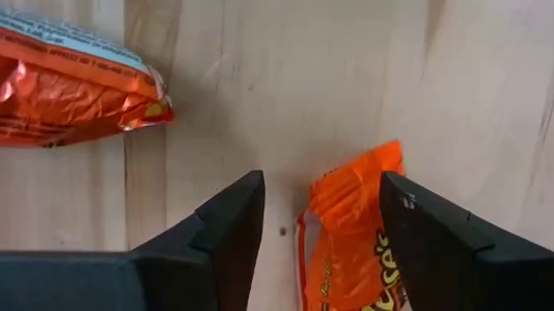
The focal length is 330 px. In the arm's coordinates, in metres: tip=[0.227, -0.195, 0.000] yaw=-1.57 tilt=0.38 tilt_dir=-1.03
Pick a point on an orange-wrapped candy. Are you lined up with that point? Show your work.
Orange-wrapped candy: pixel (64, 88)
Going straight down, the gripper lands at: (326, 188)
Gap right in the image: about -0.069 m
Gap up in the image: about 0.034 m
Image right, in the arm's axes = (cos(yaw), sin(yaw)) = (cos(-1.57), sin(-1.57)) = (0.001, -1.000)
Image up, in the arm's axes = (-sin(yaw), cos(yaw)) = (1.000, 0.001)
Move = gap right * image right + gap up * image up = -0.069 * (0.001, -1.000) + 0.034 * (1.000, 0.001) = (0.034, 0.069) m
Goal = tip + move = (0.227, -0.195) + (0.034, 0.069) = (0.261, -0.126) m
Distance to move = sqrt(0.034^2 + 0.069^2) = 0.077 m
Lined up (within 0.02 m)? 0.077 >= 0.02, so no
